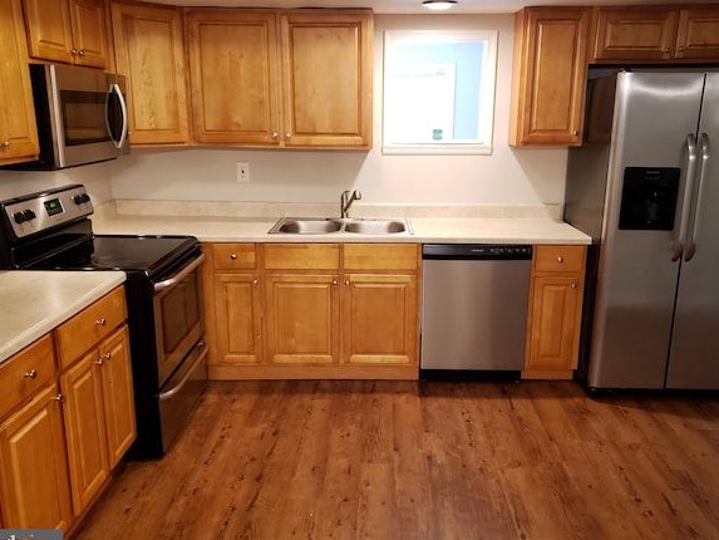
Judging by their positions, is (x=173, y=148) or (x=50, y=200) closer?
(x=50, y=200)

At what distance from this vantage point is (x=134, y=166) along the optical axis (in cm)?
374

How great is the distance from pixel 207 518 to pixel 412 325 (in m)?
1.52

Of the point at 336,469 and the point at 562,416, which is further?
the point at 562,416

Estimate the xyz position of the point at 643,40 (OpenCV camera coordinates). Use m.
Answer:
(1.52, -1.23, 3.17)

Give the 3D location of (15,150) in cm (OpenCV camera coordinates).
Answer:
(-129, -45, 226)

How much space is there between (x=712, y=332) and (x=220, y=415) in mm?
2616

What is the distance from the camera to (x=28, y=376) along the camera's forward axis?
1.78m

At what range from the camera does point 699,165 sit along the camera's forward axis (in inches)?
114

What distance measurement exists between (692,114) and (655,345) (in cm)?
120

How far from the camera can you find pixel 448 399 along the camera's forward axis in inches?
129

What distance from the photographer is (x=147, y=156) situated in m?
3.74

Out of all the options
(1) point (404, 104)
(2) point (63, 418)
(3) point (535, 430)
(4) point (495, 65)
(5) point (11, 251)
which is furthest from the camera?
(1) point (404, 104)

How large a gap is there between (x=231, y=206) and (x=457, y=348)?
5.43 feet

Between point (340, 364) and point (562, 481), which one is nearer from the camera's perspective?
point (562, 481)

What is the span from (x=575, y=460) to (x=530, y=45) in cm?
216

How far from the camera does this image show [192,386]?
10.2ft

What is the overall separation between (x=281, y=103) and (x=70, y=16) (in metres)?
1.11

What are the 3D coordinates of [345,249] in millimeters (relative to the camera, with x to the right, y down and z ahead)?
(-75, -113, 3265)

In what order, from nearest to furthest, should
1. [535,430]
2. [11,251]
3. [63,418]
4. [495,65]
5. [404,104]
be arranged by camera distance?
1. [63,418]
2. [11,251]
3. [535,430]
4. [495,65]
5. [404,104]

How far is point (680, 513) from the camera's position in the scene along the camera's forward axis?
2.35 meters

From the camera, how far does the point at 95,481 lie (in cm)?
224

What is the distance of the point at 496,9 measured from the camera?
3359 mm
